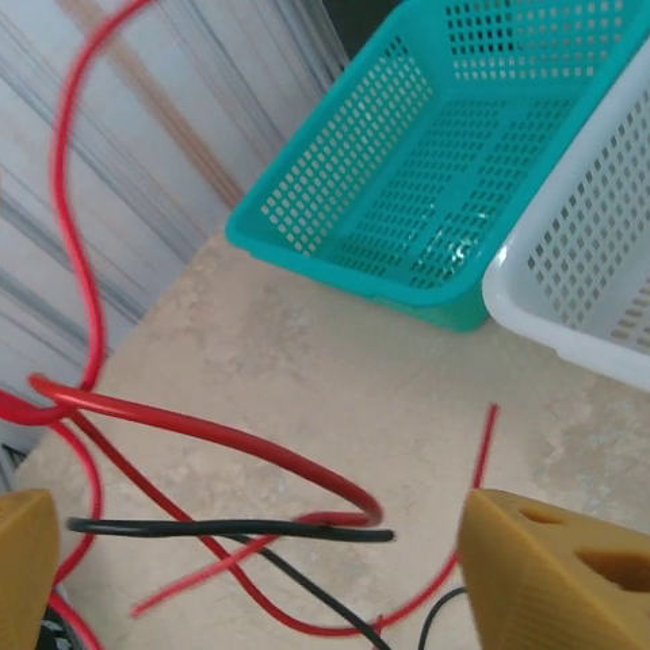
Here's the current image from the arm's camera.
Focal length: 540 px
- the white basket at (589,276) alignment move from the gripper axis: 22.6 centimeters to the right; 6.3 centimeters down
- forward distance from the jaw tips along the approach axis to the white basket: 27.2 centimeters
